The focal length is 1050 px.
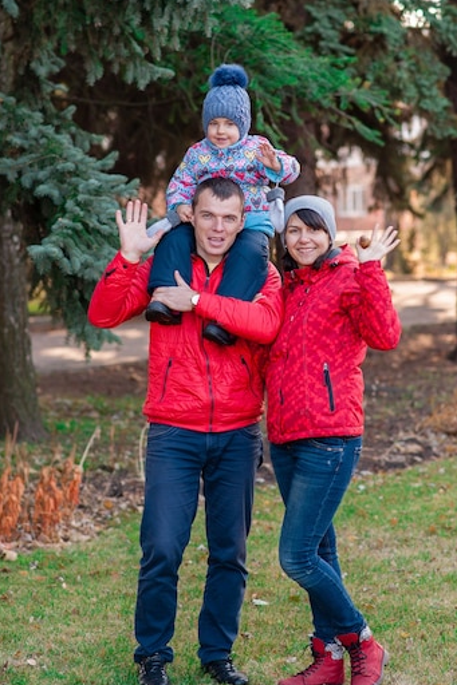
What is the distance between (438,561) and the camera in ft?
19.3

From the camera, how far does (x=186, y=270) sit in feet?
13.4

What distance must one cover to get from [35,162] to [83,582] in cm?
253

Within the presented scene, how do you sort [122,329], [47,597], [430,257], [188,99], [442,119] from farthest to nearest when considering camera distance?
[430,257] → [122,329] → [442,119] → [188,99] → [47,597]

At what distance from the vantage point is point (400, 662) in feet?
14.5

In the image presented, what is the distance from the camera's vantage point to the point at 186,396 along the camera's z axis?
13.1 ft

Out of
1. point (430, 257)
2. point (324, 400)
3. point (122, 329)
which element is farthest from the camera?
point (430, 257)

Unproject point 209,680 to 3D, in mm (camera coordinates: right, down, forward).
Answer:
(-75, 1351, 4226)

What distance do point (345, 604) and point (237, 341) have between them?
1.09 meters

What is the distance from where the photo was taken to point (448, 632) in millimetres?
4752

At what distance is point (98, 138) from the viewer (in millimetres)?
6901

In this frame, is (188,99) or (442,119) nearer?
(188,99)

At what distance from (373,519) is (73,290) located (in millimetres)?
2434

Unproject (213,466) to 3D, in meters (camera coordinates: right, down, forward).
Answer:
(-0.06, 0.48, 4.11)

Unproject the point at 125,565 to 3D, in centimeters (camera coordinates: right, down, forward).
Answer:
(-58, 126, 596)

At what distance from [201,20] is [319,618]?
3605mm

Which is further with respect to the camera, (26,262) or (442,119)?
(442,119)

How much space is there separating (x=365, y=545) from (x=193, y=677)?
2.21m

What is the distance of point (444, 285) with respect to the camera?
2729 cm

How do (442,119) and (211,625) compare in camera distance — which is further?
(442,119)

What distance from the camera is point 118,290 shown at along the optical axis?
13.4ft

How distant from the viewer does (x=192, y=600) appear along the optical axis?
538 centimetres

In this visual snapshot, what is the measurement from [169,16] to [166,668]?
3.60m
